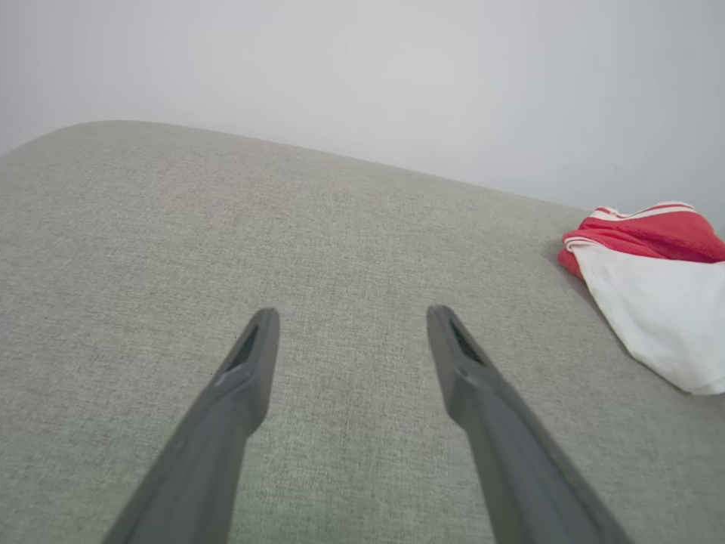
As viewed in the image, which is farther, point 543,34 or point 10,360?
point 543,34

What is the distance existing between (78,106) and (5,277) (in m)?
0.504

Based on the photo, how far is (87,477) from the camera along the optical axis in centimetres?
14.1

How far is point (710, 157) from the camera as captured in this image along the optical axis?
580 mm

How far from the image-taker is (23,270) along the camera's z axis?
20.5cm

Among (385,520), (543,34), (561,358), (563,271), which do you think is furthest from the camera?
(543,34)

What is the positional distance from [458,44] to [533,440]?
550mm

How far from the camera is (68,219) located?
0.803 feet

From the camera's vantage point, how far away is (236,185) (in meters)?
0.312

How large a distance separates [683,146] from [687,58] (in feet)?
0.446

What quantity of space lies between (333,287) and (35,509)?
0.544 feet

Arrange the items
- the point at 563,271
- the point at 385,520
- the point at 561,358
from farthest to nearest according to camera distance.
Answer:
the point at 563,271
the point at 561,358
the point at 385,520

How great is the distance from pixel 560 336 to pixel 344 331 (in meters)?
0.138

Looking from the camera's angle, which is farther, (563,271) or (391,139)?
(391,139)

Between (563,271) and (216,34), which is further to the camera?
(216,34)

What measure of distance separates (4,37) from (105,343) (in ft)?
2.037

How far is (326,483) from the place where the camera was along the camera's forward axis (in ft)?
0.509

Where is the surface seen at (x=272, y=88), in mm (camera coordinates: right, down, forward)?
(-133, -268, 531)

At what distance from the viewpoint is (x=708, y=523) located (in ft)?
0.560

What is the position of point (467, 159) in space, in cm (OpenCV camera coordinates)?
(16.7, -18.0, 59.2)

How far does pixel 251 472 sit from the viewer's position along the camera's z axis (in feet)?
0.501

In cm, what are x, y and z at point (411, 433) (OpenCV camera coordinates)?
(2.3, 7.5, 17.5)

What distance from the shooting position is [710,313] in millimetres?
228
